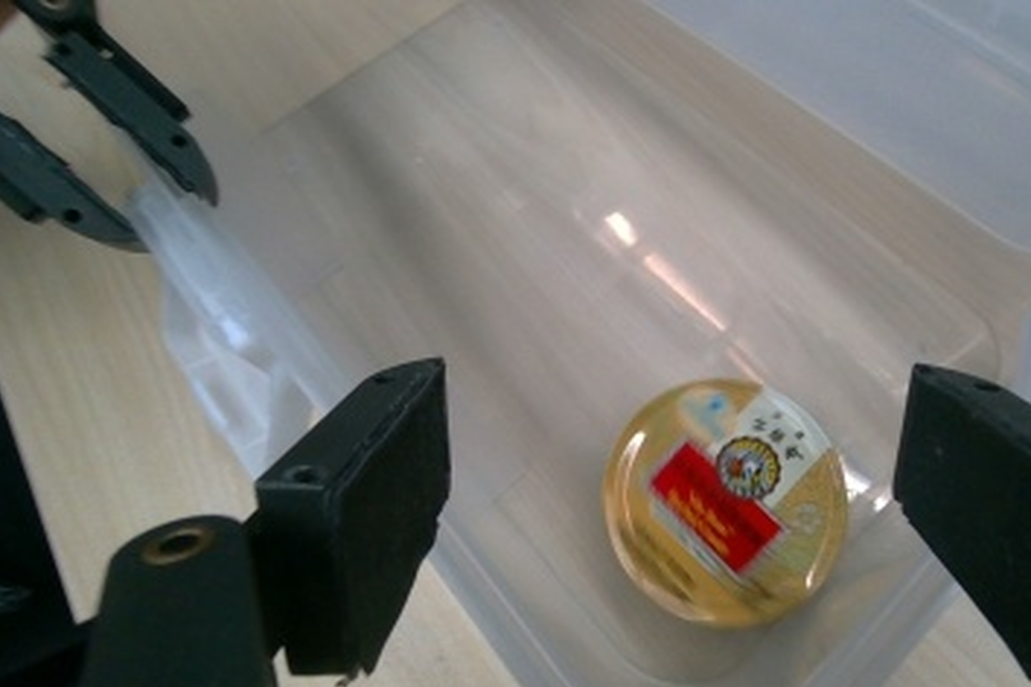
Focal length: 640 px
Query: what is distance of the round yellow tin at (x=729, y=505) to the camera
(Unit: inches) Reply in plain English.
Result: Its depth is about 7.1 inches.
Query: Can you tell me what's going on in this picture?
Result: A gripper with black jaws is held over a clear plastic container on a light wooden surface, with a round gold tin lying inside the container.
Query: Tell me how wide the round yellow tin at (x=729, y=505) is. (Unit: inches) Reply in plain English.
Result: roughly 2.7 inches
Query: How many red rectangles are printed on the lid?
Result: Just one
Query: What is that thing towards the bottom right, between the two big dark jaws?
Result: A round gold tin
